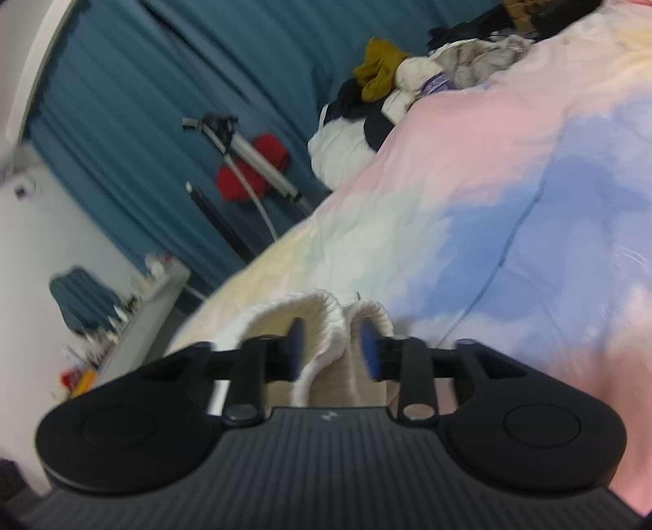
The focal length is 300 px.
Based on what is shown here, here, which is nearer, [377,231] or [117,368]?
[377,231]

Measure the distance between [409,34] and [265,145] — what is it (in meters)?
0.908

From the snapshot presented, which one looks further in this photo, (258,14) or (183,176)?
(183,176)

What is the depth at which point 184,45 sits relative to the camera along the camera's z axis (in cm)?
118.6

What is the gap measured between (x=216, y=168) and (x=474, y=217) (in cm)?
160.7

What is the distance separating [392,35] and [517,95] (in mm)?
1158

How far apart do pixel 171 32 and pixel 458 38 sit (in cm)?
143.4

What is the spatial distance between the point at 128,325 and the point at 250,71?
1.450 meters

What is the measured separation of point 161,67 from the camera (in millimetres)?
1232

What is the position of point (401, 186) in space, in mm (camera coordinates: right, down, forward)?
(86, -86, 364)

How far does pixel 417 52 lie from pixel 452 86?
0.573m

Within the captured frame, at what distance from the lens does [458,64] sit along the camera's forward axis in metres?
0.766

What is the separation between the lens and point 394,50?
0.976m

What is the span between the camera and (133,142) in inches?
58.11

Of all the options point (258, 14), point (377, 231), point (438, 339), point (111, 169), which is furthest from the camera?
point (111, 169)

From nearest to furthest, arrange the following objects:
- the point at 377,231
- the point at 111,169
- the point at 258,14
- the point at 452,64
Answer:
1. the point at 377,231
2. the point at 452,64
3. the point at 258,14
4. the point at 111,169

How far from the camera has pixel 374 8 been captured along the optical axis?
1.042 m

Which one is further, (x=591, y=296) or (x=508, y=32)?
(x=508, y=32)

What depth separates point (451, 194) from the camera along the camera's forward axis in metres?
0.286

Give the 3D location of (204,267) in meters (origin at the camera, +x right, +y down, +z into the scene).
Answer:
(-0.890, 0.079, 1.968)

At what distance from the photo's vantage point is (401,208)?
34.1cm

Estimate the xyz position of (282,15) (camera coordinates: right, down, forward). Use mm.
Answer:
(-239, -1137, 1082)

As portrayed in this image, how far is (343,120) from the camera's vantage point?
116.6 centimetres
